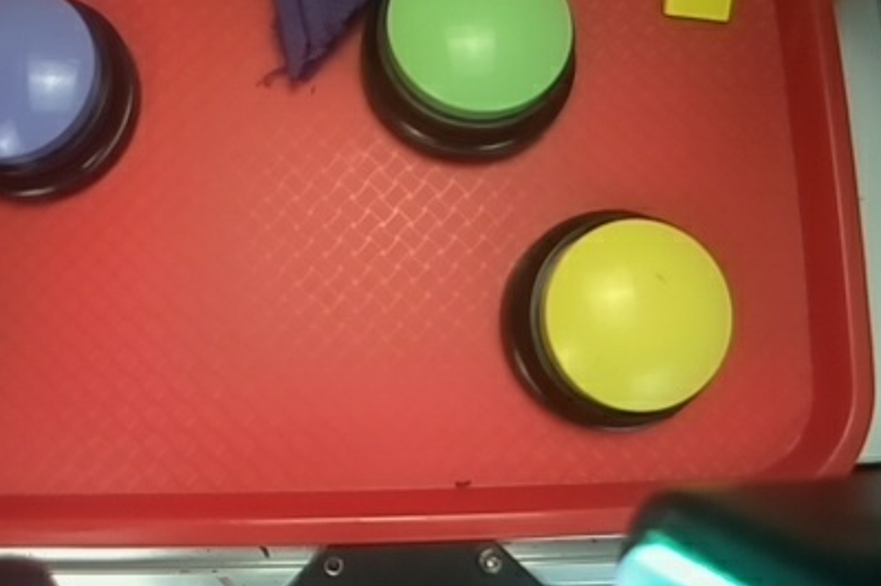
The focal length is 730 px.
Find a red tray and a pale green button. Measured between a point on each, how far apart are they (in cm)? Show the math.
Red tray: at (232, 342), depth ≈ 29.3 cm
Pale green button: at (476, 16), depth ≈ 26.9 cm
Offset in the image plane ≈ 15.5 cm
Depth offset = 29.3 − 26.9 = 2.4 cm
Straight-line distance = √(offset in the image plane² + depth offset²) = √(15.5² + 2.4²) = 15.7 cm
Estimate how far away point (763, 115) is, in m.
0.305
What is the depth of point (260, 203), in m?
0.297
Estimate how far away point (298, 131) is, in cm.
29.9
